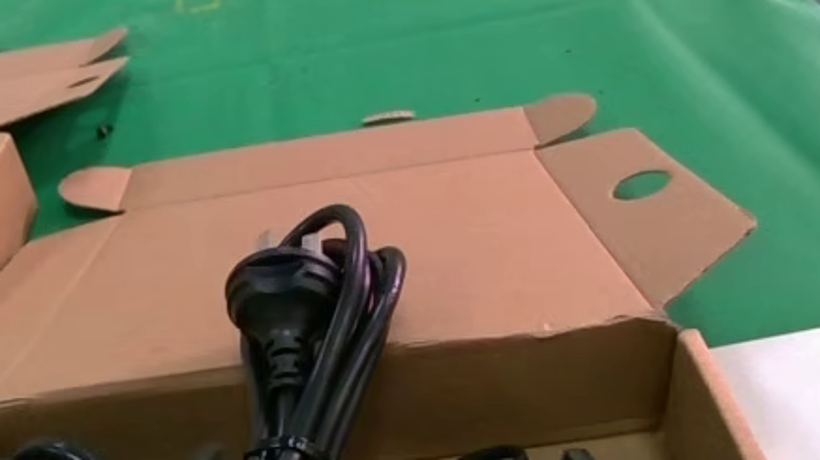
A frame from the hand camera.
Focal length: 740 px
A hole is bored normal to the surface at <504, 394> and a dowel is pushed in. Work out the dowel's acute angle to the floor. Approximately 8°.
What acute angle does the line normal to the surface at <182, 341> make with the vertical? Approximately 18°.
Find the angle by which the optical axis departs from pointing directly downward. Approximately 48°.
